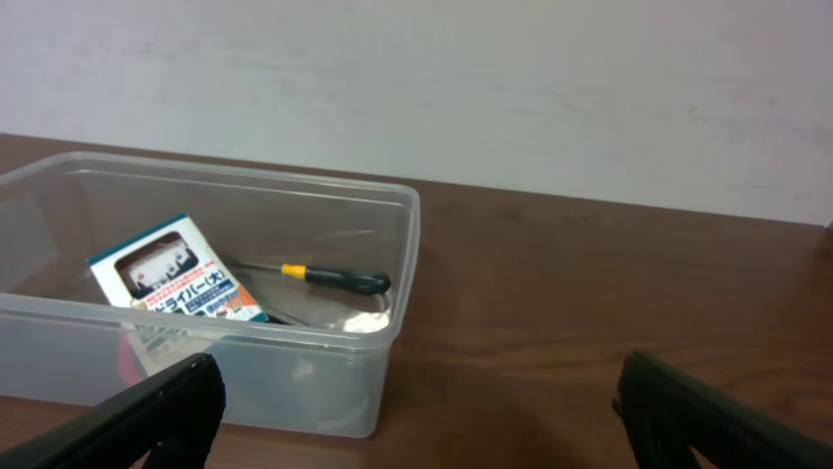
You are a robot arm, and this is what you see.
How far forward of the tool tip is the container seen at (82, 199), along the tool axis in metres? About 0.266 m, forward only.
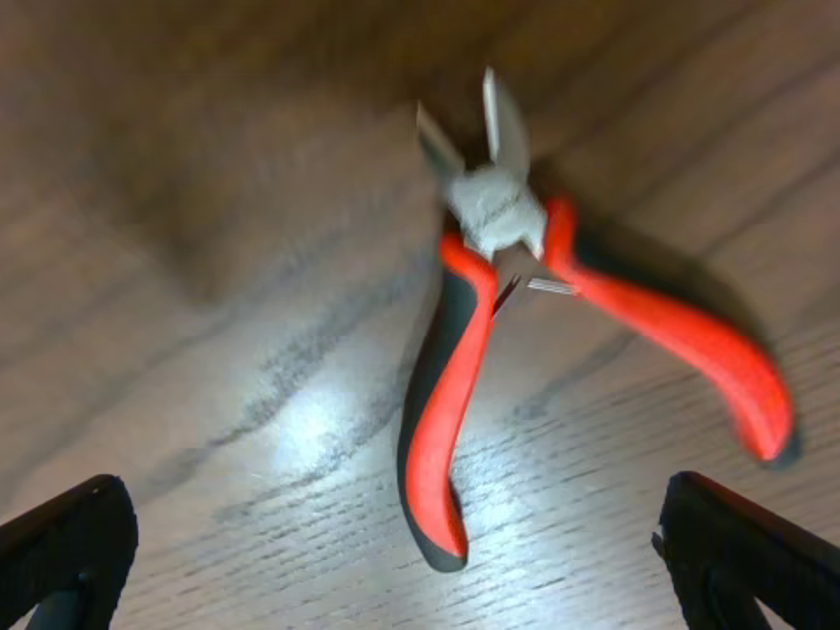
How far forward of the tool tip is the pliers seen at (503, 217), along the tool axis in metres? About 0.030 m, forward only.
